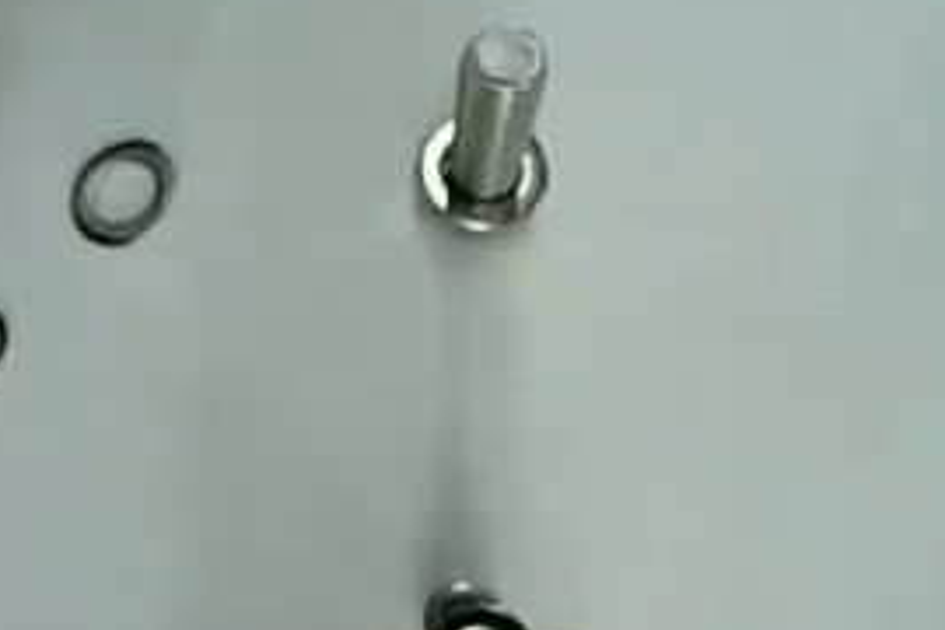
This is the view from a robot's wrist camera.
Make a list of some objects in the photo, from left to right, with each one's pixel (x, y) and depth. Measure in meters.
metal washer ring: [467, 215], 0.196 m
silver metal bolt: [484, 169], 0.182 m

